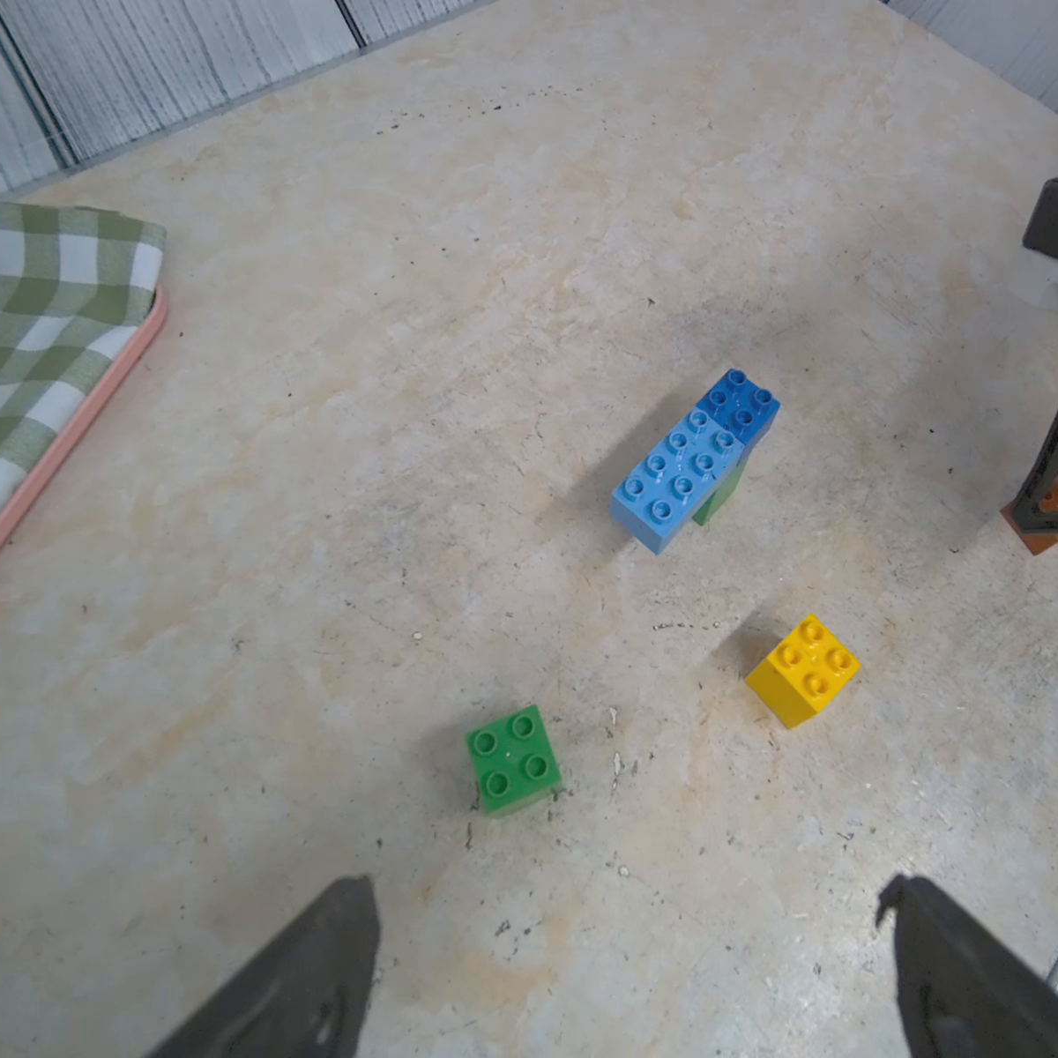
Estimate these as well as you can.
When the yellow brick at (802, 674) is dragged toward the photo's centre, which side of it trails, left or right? Right.
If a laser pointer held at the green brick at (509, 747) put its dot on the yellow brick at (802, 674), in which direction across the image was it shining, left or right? Right.
